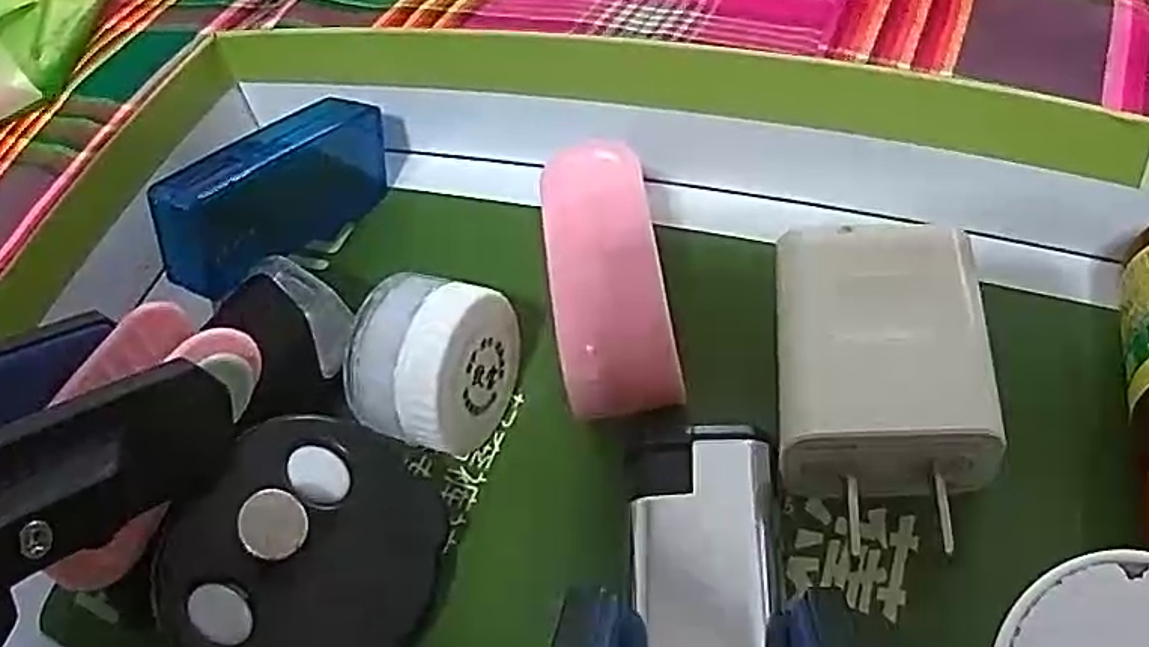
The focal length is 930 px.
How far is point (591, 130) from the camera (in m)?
0.18
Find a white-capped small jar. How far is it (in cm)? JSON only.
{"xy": [432, 355], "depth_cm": 13.1}
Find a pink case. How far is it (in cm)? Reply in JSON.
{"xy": [611, 303], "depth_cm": 14.0}
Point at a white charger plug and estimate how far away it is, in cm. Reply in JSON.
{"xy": [883, 355], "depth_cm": 13.1}
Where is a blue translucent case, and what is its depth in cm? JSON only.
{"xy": [272, 212], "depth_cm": 16.3}
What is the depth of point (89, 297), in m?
0.17
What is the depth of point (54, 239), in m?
0.15
